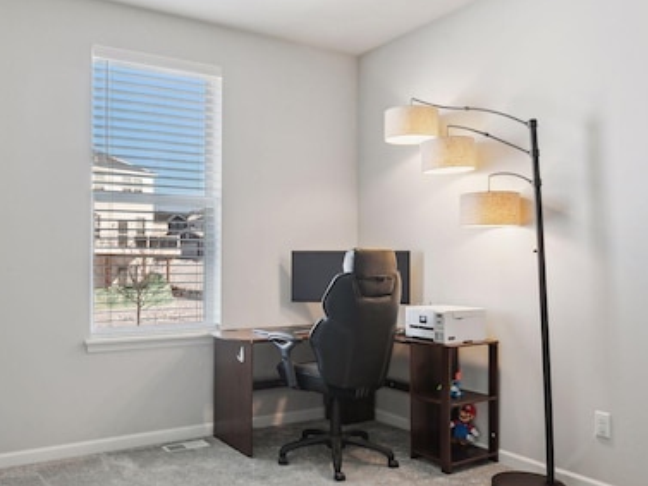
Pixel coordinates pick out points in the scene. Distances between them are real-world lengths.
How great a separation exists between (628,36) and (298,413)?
2.87 meters

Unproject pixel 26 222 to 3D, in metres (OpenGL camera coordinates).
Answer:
(-1.60, 0.11, -3.34)

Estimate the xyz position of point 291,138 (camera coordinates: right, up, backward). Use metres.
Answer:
(-0.23, 0.70, -4.39)

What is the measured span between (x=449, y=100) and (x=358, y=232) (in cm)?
115

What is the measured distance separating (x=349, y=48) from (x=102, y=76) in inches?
69.4

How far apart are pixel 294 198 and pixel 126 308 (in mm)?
1363

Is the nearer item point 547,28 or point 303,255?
point 547,28

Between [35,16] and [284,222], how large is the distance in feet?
6.35

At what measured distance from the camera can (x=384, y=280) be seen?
335cm

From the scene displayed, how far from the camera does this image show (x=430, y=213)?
4.08 m

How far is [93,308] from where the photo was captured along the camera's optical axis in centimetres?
360

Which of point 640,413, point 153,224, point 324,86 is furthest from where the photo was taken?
point 324,86

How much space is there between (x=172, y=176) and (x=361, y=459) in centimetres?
201

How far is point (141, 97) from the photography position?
381cm

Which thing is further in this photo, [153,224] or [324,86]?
[324,86]

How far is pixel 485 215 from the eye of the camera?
338cm

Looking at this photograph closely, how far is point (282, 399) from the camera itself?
431 cm

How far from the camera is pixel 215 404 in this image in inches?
155

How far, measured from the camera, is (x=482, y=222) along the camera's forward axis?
3.39 meters

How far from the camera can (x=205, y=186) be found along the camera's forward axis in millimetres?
4067

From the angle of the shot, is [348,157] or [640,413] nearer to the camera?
[640,413]

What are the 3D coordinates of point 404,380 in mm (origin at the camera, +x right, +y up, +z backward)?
(525, -913, -4316)

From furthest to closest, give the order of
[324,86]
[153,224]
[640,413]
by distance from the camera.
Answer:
[324,86]
[153,224]
[640,413]
